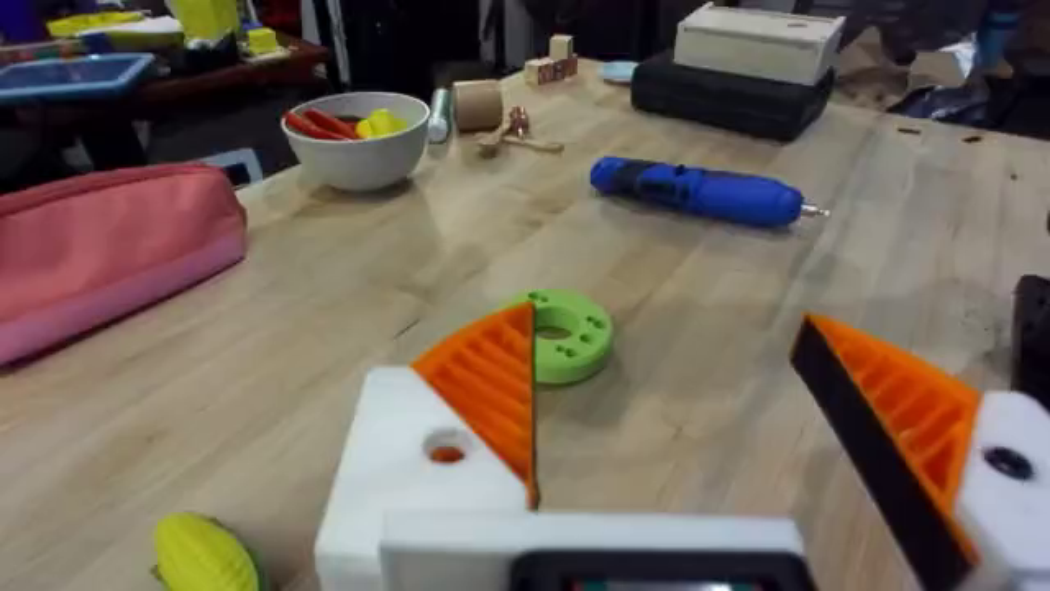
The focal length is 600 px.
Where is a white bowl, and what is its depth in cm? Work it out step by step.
Position in the image: (363, 164)
Opposite edges: (289, 141), (425, 141)
Size in the image = 425 - 289 = 136 px
Physical size ≈ 13.5 cm
Depth = focal length · physical size / size in the image = 600 · 13.5 / 136 = 59.6 cm
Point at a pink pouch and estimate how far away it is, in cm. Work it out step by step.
Position in the image: (115, 237)
Opposite edges: (80, 178), (131, 311)
Size in the image = √((131 - 80)² + (311 - 178)²) = 142 px
Physical size ≈ 11.0 cm
Depth = focal length · physical size / size in the image = 600 · 11.0 / 142 = 46.5 cm
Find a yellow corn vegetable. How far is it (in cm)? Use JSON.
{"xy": [205, 563], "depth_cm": 27.4}
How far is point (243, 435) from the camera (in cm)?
37.4
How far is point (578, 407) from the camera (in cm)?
39.0
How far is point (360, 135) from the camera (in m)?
0.645
